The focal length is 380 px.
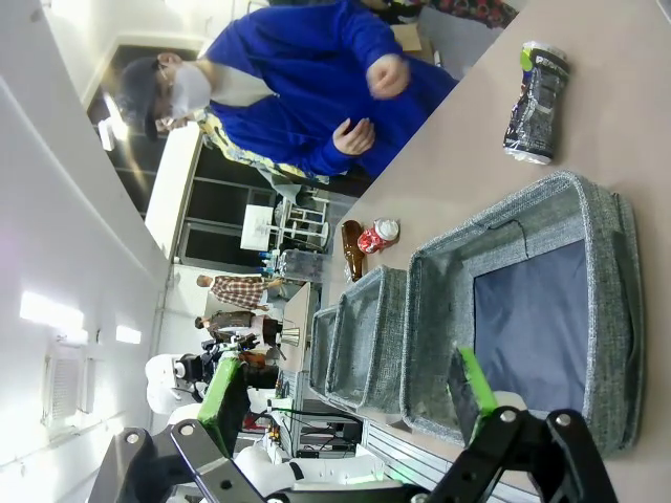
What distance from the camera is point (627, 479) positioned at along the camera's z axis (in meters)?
0.201

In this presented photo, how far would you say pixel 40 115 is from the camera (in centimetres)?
173.7

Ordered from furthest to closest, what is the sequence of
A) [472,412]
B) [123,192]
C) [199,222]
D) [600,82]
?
1. [199,222]
2. [123,192]
3. [600,82]
4. [472,412]

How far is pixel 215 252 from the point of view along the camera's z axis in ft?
16.838

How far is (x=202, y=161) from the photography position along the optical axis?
192.52 inches

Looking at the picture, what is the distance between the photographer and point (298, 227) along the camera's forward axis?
5.161 metres

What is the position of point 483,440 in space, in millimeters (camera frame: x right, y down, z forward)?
(38, 47, 86)

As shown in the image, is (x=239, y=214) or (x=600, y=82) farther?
(x=239, y=214)

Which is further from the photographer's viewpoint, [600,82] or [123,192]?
[123,192]

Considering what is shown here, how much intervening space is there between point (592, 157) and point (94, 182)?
344.3cm

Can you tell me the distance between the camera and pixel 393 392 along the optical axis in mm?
507

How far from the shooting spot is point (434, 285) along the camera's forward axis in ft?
1.615

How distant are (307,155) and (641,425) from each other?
90.1 cm

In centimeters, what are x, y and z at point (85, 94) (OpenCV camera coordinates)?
(-269.0, -177.0, 319.7)

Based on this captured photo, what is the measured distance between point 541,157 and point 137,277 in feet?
15.355

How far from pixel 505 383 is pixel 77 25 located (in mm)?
4252

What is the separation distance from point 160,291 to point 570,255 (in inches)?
213.10

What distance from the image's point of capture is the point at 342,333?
79.9cm

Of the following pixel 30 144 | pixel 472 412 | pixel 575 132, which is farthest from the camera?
pixel 30 144

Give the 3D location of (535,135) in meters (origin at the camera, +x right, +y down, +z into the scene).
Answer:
(0.204, -0.127, 0.340)

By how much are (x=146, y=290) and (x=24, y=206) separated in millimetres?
2925

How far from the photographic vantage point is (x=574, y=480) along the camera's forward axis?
67 millimetres

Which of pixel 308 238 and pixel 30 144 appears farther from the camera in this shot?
pixel 308 238
